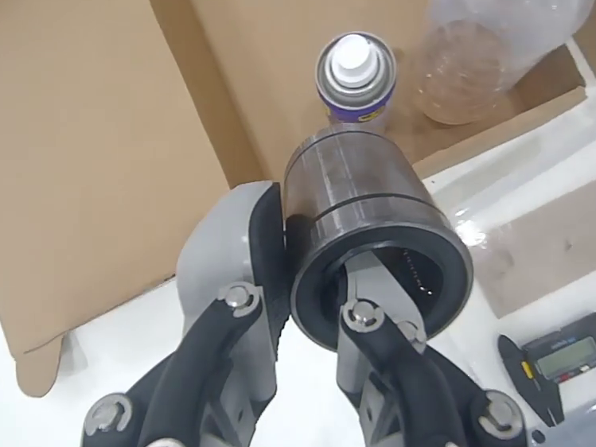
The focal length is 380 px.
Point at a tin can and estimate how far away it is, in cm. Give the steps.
Position in the image: (356, 71)
Edges: (317, 70), (394, 86)
Apparent span = sqrt((394 - 317)^2 + (86 - 70)^2) = 79 px
Physical span: about 4.2 cm
Depth = focal length * physical span / apparent span = 380 * 4.2 / 79 = 20.2 cm
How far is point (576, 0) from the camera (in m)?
0.144
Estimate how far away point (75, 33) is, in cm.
28.5
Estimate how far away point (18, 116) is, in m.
0.319
